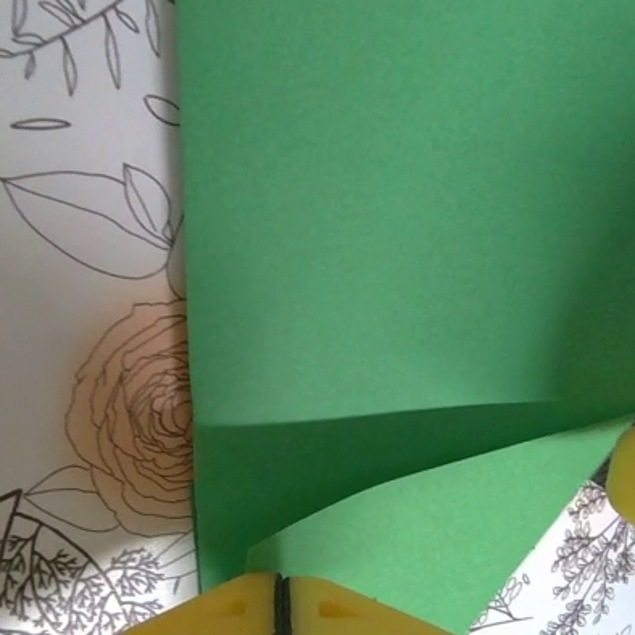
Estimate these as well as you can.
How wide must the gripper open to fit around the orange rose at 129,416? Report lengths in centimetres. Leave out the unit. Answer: 2.0
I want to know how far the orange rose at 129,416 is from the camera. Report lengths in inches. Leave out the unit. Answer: 4.0
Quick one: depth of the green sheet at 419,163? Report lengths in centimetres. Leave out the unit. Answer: 11.3
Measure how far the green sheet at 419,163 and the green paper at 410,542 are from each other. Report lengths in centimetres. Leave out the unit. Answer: 7.3
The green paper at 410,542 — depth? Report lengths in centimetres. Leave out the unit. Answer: 12.6
